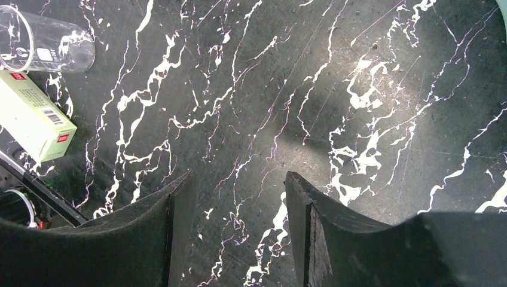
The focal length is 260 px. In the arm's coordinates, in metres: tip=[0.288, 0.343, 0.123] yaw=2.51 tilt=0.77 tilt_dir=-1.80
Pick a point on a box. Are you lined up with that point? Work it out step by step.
Box: pixel (34, 121)
Going straight down, the gripper lands at: (284, 145)
Gap right in the picture ≈ -0.296 m
Gap up in the picture ≈ 0.020 m
Picture right, in the arm's axes = (cos(yaw), sin(yaw)) = (cos(2.51), sin(2.51)) = (-0.807, 0.590)
Picture up, in the arm's axes = (-sin(yaw), cos(yaw)) = (-0.590, -0.807)
Move = gap right × picture right + gap up × picture up = -0.296 × (-0.807, 0.590) + 0.020 × (-0.590, -0.807) = (0.227, -0.191) m
Target = tip + move = (0.288, 0.343) + (0.227, -0.191) = (0.515, 0.152) m
Distance to move = √(0.227² + (-0.191)²) = 0.297 m
Lined up (within 0.02 m)? 0.297 ≥ 0.02, so no
